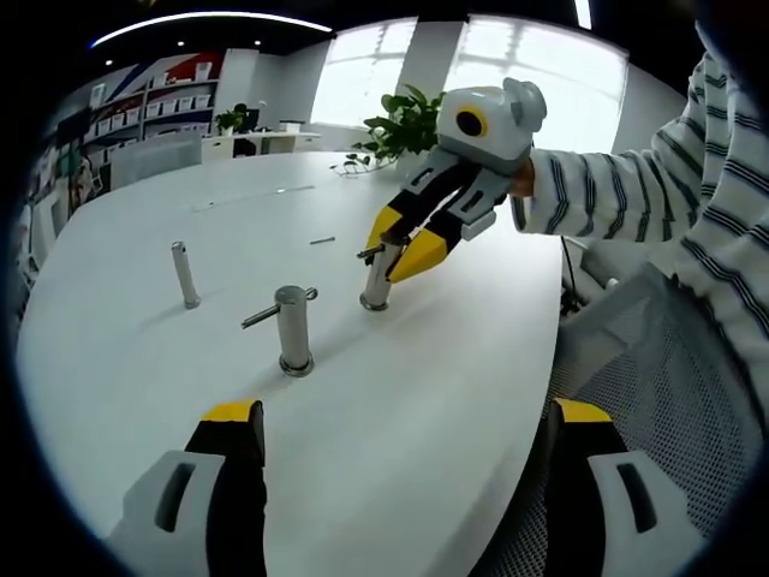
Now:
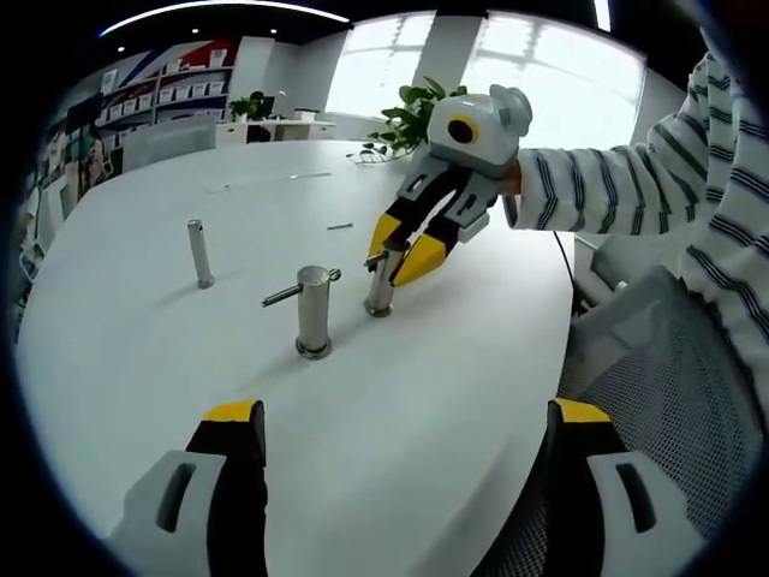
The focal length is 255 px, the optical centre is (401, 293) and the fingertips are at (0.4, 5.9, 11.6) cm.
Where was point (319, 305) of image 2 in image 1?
[298, 324]
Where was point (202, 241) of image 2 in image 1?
[186, 262]
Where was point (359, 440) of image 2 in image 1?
[348, 453]
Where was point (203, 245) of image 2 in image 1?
[187, 266]
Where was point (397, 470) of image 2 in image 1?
[390, 481]
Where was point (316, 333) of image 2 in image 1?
[298, 351]
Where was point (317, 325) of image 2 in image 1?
[299, 343]
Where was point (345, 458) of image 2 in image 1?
[336, 471]
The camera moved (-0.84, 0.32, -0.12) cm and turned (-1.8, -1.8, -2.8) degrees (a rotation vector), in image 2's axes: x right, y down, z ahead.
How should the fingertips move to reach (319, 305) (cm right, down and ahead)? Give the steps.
Same point in image 1: (298, 324)
Lens distortion: too large to triangulate
Estimated depth ≈ 14.4 cm
Right of the camera ≈ -4.8 cm
Down from the camera ≈ 0.7 cm
From the fingertips = (right, down, depth) − fingertips = (-4.8, 0.7, 14.4) − (0.4, 5.9, 11.6) = (-5.2, -5.2, 2.8) cm
Between the fingers? no
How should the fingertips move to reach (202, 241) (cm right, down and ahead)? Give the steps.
Same point in image 1: (186, 262)
Lens distortion: too large to triangulate
Estimated depth ≈ 16.2 cm
Right of the camera ≈ -16.7 cm
Down from the camera ≈ -4.4 cm
From the fingertips = (right, down, depth) − fingertips = (-16.7, -4.4, 16.2) − (0.4, 5.9, 11.6) = (-17.1, -10.3, 4.6) cm
Between the fingers? no
